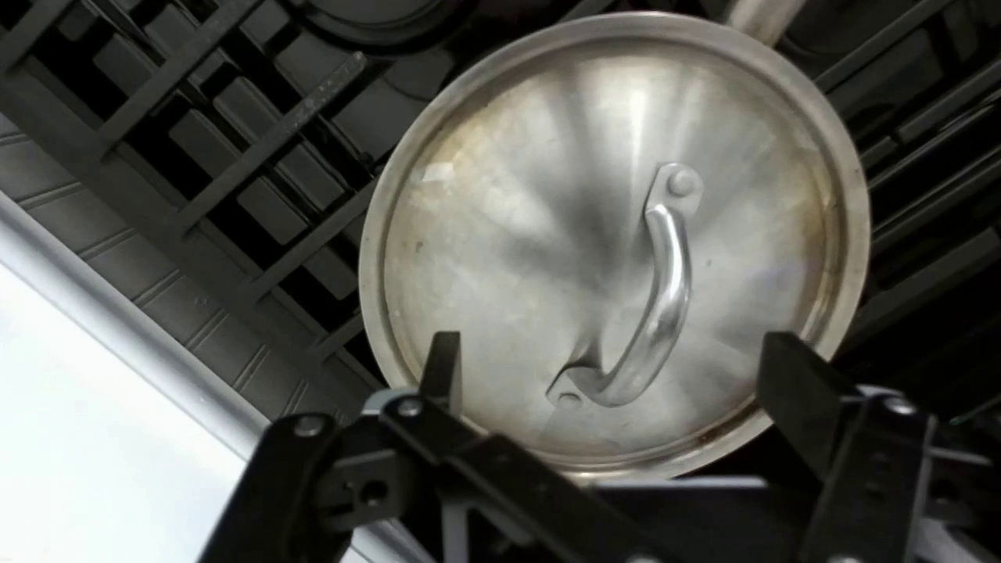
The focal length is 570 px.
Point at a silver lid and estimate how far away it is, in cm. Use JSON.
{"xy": [501, 251], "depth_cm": 20.7}
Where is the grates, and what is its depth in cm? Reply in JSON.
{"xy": [270, 144], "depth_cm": 28.4}
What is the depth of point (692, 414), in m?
0.247
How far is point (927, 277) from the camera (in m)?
0.342
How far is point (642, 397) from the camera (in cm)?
23.7
